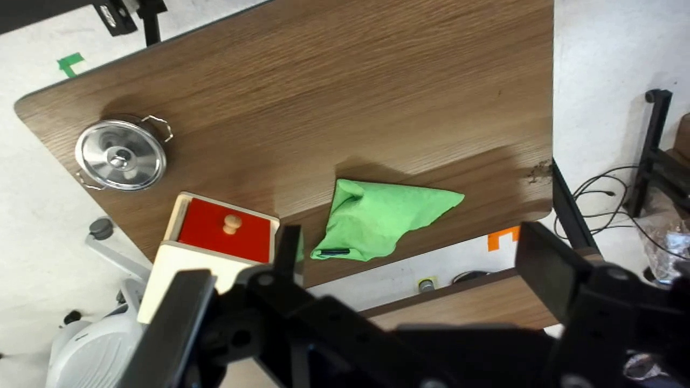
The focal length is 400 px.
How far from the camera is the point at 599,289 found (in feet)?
0.356

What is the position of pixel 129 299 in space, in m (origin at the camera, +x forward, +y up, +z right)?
(1.454, -0.381, -0.801)

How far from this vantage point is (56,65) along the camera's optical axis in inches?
42.61

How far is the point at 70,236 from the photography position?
1454mm

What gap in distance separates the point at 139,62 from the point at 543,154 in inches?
21.51

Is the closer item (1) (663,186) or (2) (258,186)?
(2) (258,186)

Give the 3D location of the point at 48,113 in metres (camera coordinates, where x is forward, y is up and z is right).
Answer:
(0.488, 0.102, -0.369)

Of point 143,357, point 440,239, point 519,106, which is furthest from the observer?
point 440,239

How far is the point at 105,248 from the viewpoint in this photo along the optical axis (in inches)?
58.48

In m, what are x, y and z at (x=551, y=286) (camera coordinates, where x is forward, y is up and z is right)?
(0.135, -0.031, 0.070)

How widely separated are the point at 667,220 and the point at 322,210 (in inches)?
55.79

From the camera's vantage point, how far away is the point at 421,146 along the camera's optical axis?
549 millimetres

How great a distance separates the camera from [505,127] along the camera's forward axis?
1.778 feet

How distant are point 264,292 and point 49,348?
7.493ft

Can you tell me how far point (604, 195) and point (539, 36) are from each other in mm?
1385

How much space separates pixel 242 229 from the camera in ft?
1.822

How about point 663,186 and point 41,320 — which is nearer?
point 663,186

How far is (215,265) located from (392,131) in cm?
28.7

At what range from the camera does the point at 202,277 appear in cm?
11.1

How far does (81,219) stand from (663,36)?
2.008 meters

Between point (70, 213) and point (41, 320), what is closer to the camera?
point (70, 213)

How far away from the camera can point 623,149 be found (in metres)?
1.454

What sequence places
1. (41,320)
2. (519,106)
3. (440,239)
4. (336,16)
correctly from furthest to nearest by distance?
(41,320), (440,239), (519,106), (336,16)
